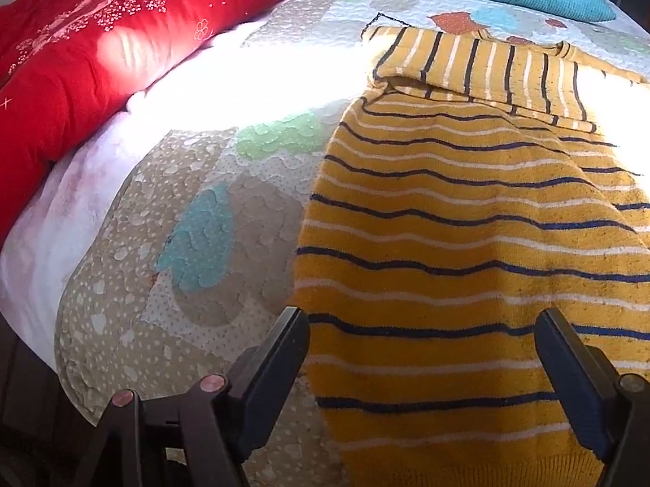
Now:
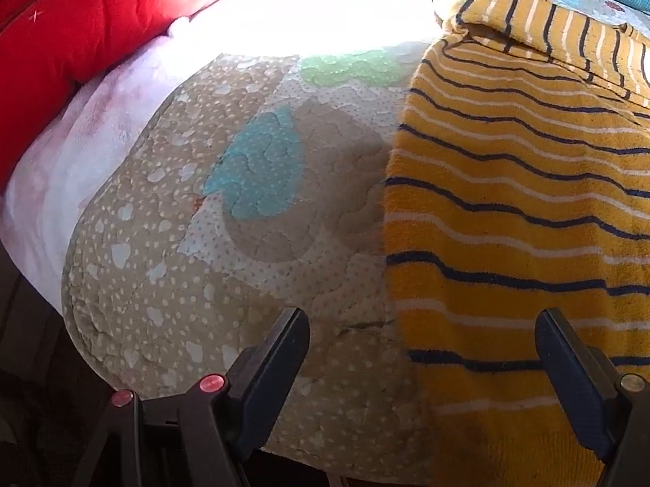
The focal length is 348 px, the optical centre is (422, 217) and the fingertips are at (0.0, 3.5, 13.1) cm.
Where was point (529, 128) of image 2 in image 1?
[441, 177]
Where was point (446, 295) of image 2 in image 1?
[342, 350]
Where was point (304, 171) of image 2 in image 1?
[235, 245]
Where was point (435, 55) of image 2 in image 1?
[353, 114]
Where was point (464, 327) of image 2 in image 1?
[363, 375]
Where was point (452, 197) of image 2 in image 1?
[354, 259]
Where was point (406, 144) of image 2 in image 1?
[315, 213]
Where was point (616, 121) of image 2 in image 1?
[535, 153]
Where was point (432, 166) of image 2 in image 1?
[336, 232]
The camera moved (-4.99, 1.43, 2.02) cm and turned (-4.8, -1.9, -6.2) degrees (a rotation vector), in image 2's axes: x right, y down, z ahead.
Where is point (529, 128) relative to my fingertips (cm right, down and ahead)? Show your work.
Match in image 1: (441, 177)
Lens distortion: too large to triangulate
Depth ~ 23.2 cm
Right of the camera ~ 7.6 cm
Down from the camera ~ -6.3 cm
Offset = (right, down, depth) - fingertips = (7.6, -6.3, 23.2) - (0.0, 3.5, 13.1) = (7.6, -9.8, 10.1) cm
Would the fingertips close on that exact spot? no
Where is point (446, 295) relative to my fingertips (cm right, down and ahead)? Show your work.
Match in image 1: (342, 350)
Lens distortion: too large to triangulate
Depth ~ 14.9 cm
Right of the camera = (x - centre x) * depth / focal length = (446 - 422) * 14.9 / 348 = 1.0 cm
Down from the camera = (y - centre y) * depth / focal length = (295 - 217) * 14.9 / 348 = 3.3 cm
Offset = (right, down, depth) - fingertips = (1.0, 3.3, 14.9) - (0.0, 3.5, 13.1) = (1.0, -0.2, 1.8) cm
Would the fingertips close on that exact spot? no
